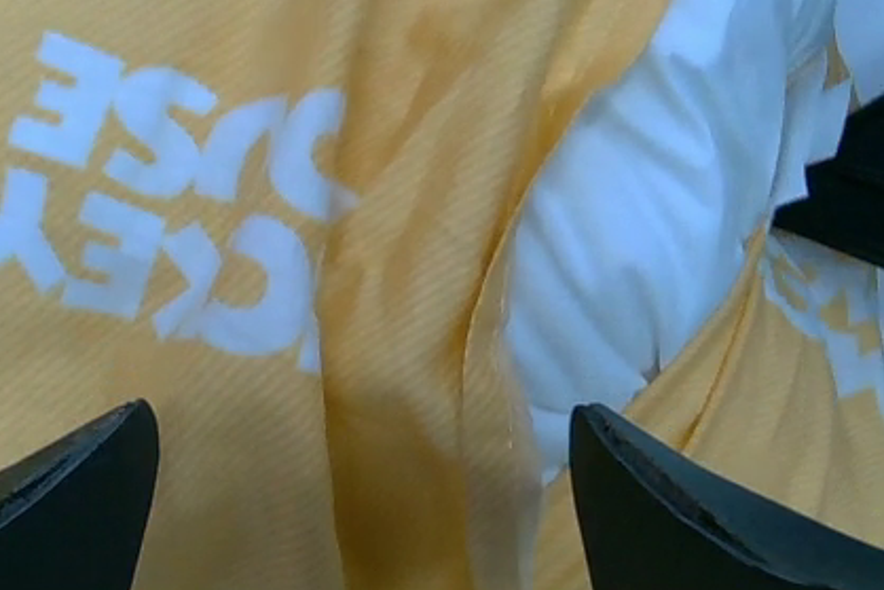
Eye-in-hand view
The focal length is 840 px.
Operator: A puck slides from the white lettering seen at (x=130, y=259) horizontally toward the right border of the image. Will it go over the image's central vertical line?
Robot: Yes.
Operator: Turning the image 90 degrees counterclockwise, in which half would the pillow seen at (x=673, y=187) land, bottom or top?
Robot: Top.
